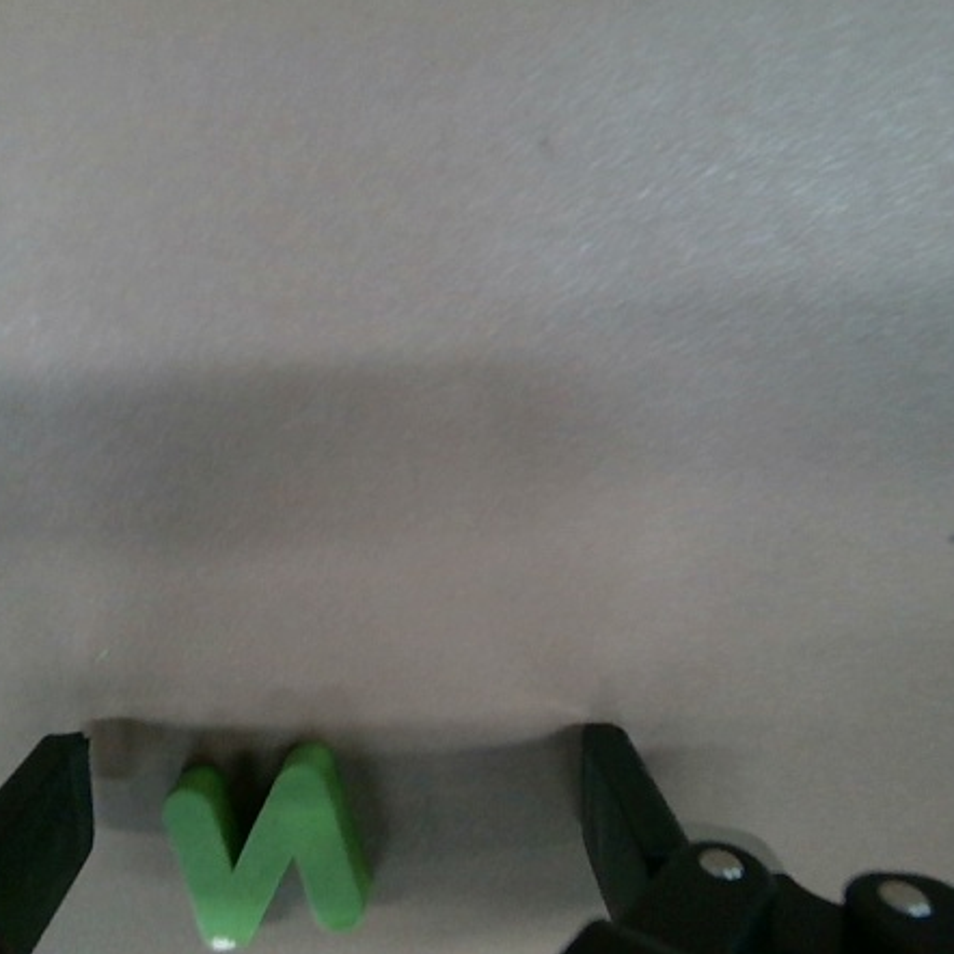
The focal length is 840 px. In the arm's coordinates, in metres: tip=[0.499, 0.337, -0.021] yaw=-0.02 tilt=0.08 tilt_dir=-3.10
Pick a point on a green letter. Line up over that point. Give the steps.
Green letter: at (303, 827)
Going straight down, the gripper lands at: (336, 745)
Offset right in the picture ≈ -0.003 m
Offset up in the picture ≈ -0.003 m
Picture right, in the arm's axes = (cos(yaw), sin(yaw)) = (cos(-0.02), sin(-0.02)) = (1.000, -0.020)
Picture up, in the arm's axes = (-sin(yaw), cos(yaw)) = (0.020, 1.000)
Move = offset right × picture right + offset up × picture up = -0.003 × (1.000, -0.020) + (-0.003) × (0.020, 1.000) = (-0.003, -0.003) m
New position = tip + move = (0.499, 0.337) + (-0.003, -0.003) = (0.496, 0.334) m
Distance to move = √((-0.003)² + (-0.003)²) = 0.004 m
Lined up before the move (within 0.02 m)? 0.004 < 0.02, so yes
